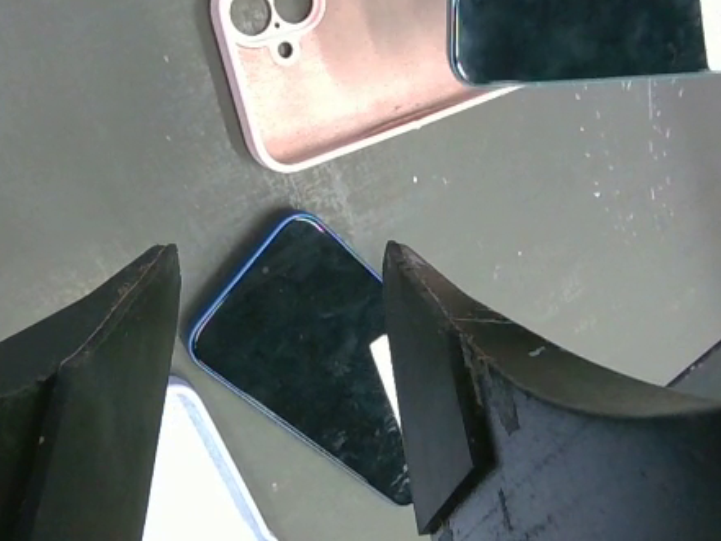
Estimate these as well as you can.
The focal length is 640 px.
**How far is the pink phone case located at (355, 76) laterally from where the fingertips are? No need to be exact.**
Close to 30mm right.

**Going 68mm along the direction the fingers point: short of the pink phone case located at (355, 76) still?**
yes

